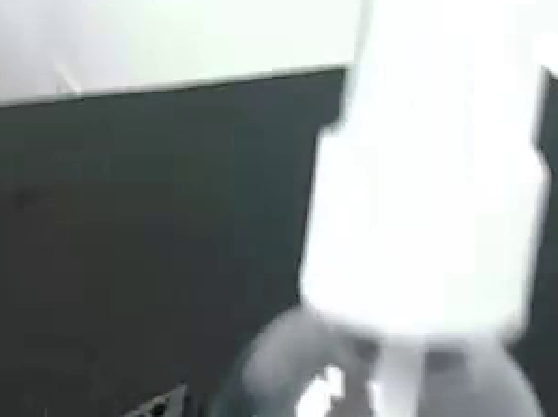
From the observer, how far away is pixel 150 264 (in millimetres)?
263

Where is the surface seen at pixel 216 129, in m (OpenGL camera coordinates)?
(-0.025, 0.031, -0.337)

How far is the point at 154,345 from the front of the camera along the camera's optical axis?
23.1 cm

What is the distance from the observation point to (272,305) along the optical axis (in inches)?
9.78

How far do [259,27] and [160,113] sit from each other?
39.7cm

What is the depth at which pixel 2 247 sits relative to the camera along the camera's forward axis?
0.267m

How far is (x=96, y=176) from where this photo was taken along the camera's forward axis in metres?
0.304

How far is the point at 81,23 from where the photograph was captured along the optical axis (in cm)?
107.1

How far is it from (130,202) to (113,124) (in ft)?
0.185

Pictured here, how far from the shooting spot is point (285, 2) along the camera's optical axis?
0.685 m

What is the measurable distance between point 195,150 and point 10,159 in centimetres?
6.7

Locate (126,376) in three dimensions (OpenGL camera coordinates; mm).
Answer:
(-40, -44, -221)

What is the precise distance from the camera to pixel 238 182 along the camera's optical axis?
1.002 feet

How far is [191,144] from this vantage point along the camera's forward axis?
1.070 ft

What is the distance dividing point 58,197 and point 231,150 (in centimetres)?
6.8

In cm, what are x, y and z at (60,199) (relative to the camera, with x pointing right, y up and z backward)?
(-7.4, 0.3, -29.1)
